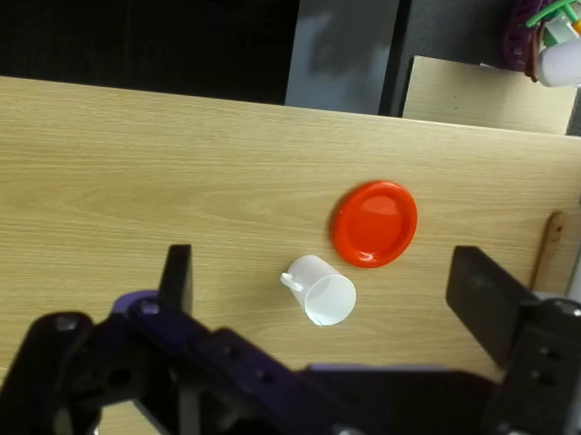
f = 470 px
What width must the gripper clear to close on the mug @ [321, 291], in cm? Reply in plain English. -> A gripper closing on the mug @ [321, 291] needs an opening of about 6.7 centimetres.
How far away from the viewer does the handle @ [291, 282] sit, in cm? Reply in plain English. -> From the lens, the handle @ [291, 282] is about 64.0 centimetres away.
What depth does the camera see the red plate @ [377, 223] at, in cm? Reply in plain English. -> The camera sees the red plate @ [377, 223] at a depth of 70.3 centimetres.
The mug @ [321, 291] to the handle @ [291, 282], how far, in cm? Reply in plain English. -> The distance from the mug @ [321, 291] to the handle @ [291, 282] is 4.1 centimetres.
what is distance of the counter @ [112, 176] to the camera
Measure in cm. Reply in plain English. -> Relative to the camera, the counter @ [112, 176] sits at a depth of 60.6 centimetres.
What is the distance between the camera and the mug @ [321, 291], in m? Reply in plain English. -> Along the camera's viewing axis, the mug @ [321, 291] is 0.626 metres out.
